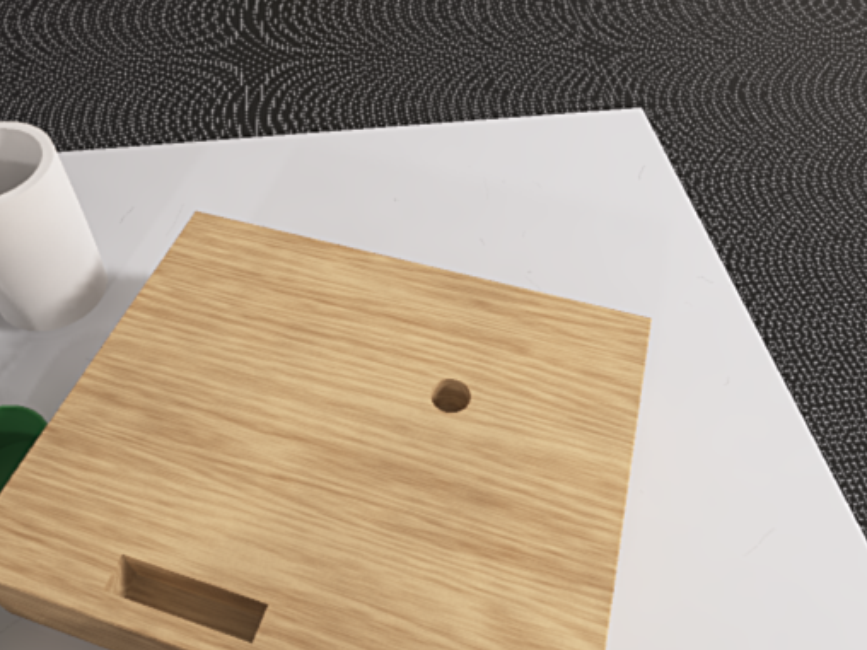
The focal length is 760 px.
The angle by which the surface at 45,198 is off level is 90 deg.
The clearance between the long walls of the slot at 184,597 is 1.1 centimetres.
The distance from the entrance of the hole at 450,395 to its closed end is 1.7 centimetres.
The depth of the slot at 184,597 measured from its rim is 1.6 centimetres.
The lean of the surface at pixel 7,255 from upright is 1 deg.
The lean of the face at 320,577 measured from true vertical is 90 deg.
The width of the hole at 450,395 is 1.3 centimetres.
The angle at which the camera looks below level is 52 deg.
